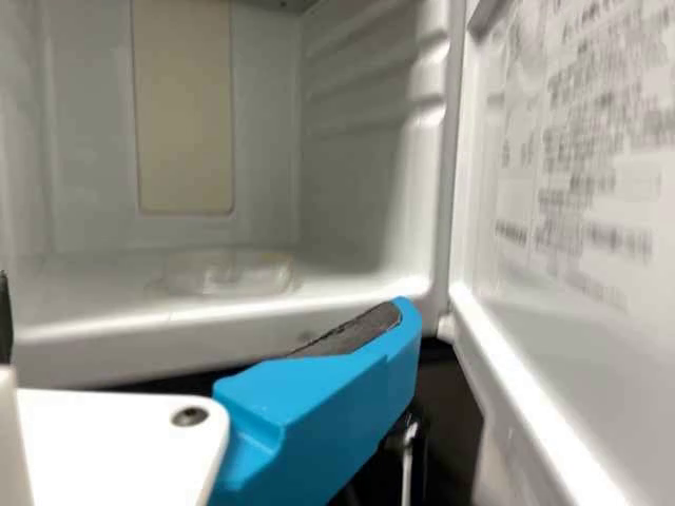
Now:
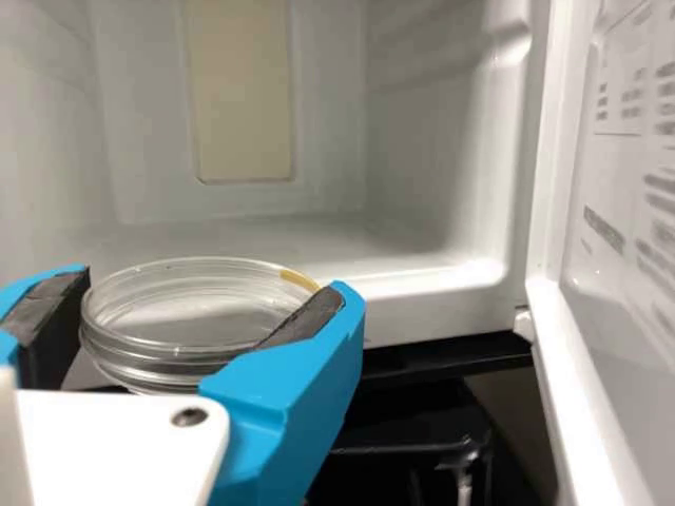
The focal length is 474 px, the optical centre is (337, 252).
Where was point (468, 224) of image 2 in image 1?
[399, 249]
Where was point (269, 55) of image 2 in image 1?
[214, 101]
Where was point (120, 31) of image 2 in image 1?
[72, 68]
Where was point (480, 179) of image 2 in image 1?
[408, 213]
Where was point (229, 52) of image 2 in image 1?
[176, 95]
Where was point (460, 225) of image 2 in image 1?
[391, 250]
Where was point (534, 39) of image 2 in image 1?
[447, 108]
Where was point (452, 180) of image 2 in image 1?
[384, 215]
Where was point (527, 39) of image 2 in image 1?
[443, 107]
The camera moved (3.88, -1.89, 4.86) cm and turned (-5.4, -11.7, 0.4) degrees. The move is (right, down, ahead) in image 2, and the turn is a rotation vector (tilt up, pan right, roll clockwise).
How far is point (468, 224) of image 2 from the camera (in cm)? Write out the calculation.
Same point in image 1: (399, 249)
Lens distortion: small
Without the rotation = (399, 249) rotated by (5.4, 11.7, -0.4) degrees = (502, 202)
Disparity in x = 502 - 468 = 34 px
Pixels from centre = 502 - 337 = 165 px
Depth = (focal length · move right - pixels from centre · move ahead) / disparity = (474 · 3.88 - 165 · 4.86) / 34 = (1839.12 - 801.9) / 34 = 1037.22 / 34 = 30.5 cm
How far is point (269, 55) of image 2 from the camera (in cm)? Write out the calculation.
Same point in image 1: (214, 101)
Lens distortion: small
Without the rotation = (214, 101) rotated by (5.4, 11.7, -0.4) degrees = (310, 56)
Disparity in x = 310 - 269 = 41 px
Pixels from centre = 310 - 337 = -27 px
Depth = (focal length · move right - pixels from centre · move ahead) / disparity = (474 · 3.88 - (-27) · 4.86) / 41 = (1839.12 - (-131.22)) / 41 = 1970.34 / 41 = 48.1 cm
